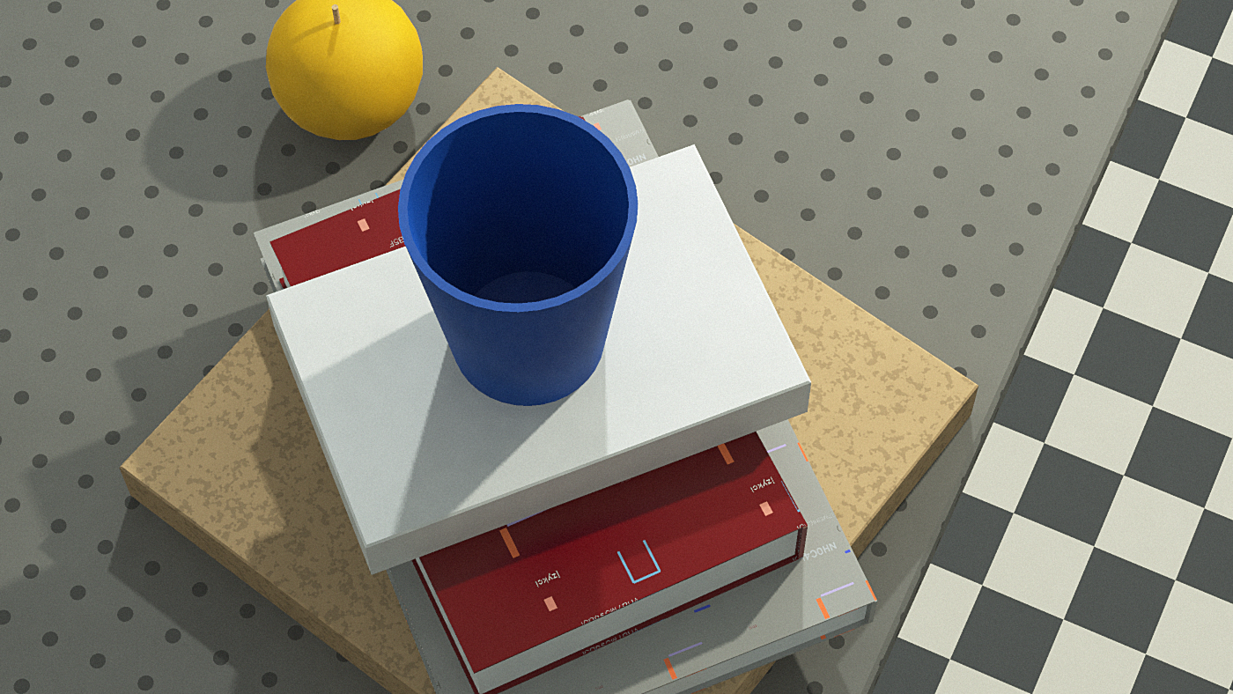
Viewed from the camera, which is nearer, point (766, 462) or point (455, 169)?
point (455, 169)

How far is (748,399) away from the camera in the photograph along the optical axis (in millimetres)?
921

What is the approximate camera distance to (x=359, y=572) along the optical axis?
3.197ft

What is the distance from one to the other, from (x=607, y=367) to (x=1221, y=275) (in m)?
1.03

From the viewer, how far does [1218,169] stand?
1.90 metres

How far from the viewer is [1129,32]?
1.11 meters

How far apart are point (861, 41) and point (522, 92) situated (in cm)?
14.9

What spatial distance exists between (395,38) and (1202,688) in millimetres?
888

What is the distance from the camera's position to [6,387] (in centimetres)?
104.0

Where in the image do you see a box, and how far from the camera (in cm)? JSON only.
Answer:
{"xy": [517, 462], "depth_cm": 91.0}

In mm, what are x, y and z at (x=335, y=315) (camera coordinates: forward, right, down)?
(937, -99, -11)

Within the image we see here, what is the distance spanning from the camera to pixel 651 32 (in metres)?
1.11

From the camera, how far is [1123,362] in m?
1.83

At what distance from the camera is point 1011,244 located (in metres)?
1.07

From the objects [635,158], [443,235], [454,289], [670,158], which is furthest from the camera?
[635,158]

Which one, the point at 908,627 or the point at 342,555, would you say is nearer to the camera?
the point at 342,555

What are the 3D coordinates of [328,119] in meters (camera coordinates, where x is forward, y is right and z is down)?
(1.055, -0.114, -0.090)

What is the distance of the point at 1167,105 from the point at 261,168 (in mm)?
1008
